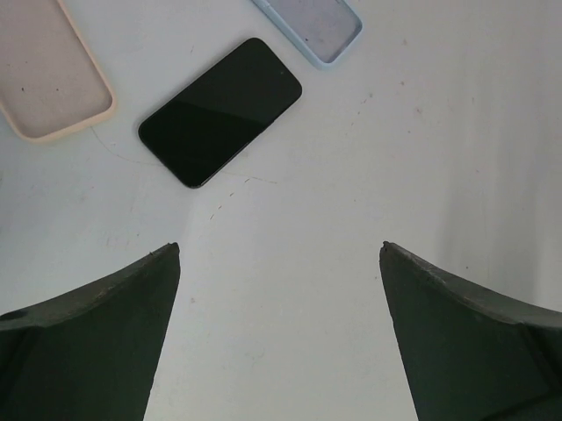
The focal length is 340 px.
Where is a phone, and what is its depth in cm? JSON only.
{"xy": [219, 111], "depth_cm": 29.8}
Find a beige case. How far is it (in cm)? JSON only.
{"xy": [53, 74], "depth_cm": 26.3}
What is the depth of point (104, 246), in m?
0.26
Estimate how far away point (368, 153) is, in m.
0.35
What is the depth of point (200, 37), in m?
0.30
